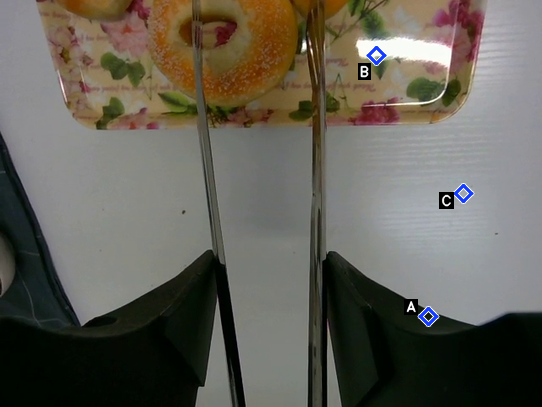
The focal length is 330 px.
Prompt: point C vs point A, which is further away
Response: point C

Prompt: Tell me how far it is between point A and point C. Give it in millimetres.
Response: 205

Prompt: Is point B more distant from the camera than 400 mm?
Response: no

